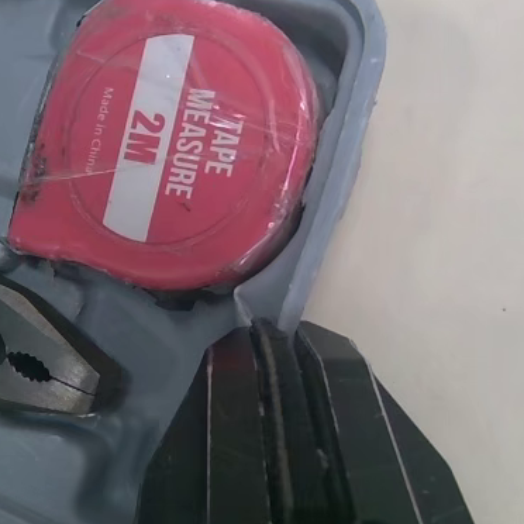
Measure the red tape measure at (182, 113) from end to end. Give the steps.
True span: about 4.9 cm
Edges: (133, 283), (215, 1)
Span in the image = sqrt((215 - 133)^2 + (283 - 1)^2) = 294 px
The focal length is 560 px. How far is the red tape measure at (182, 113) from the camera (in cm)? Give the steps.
Distance = focal length * true span / span in the image = 560 * 4.9 / 294 = 9.3 cm
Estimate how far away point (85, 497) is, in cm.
10.0
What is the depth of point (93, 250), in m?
0.096
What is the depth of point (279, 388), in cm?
7.0
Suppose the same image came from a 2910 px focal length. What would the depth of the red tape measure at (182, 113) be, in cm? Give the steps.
Distance = focal length * true span / span in the image = 2910 * 4.9 / 294 = 48.5 cm
